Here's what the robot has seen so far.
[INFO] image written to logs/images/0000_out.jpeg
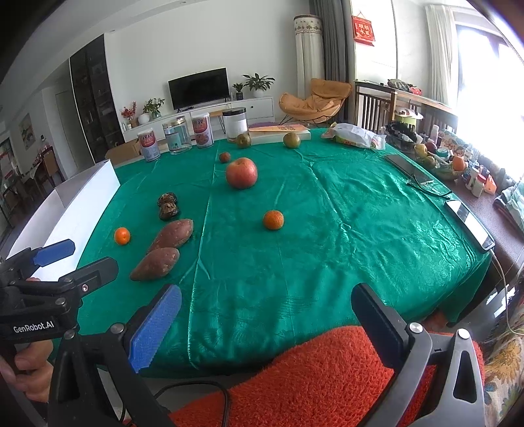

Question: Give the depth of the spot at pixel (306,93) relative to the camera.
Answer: 2388 mm

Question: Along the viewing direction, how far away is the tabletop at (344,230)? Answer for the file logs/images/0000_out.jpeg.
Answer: 307 mm

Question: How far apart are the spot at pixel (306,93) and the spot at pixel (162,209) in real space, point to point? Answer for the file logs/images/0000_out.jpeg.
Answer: 2844 mm

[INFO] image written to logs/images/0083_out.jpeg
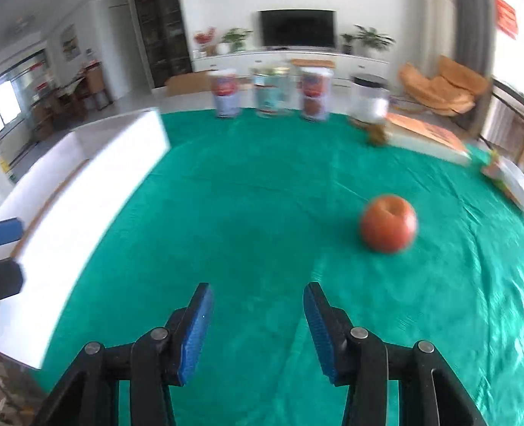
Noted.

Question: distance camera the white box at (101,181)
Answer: 294 mm

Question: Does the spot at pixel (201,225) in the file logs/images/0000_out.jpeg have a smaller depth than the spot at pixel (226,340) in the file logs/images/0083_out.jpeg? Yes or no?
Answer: no

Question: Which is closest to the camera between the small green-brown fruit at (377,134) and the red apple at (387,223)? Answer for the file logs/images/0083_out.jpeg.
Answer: the red apple

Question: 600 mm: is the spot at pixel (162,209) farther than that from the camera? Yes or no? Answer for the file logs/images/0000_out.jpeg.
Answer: no

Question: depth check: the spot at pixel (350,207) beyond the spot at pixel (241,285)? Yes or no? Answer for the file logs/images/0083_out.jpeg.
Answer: yes

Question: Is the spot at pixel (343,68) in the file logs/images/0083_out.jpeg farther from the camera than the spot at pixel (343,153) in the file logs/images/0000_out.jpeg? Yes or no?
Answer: yes

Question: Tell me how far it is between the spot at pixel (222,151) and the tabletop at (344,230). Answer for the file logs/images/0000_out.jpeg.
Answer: 475 mm

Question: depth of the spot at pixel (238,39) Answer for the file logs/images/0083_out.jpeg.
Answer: 2288 mm

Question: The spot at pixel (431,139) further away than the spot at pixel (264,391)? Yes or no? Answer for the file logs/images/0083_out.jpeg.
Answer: yes

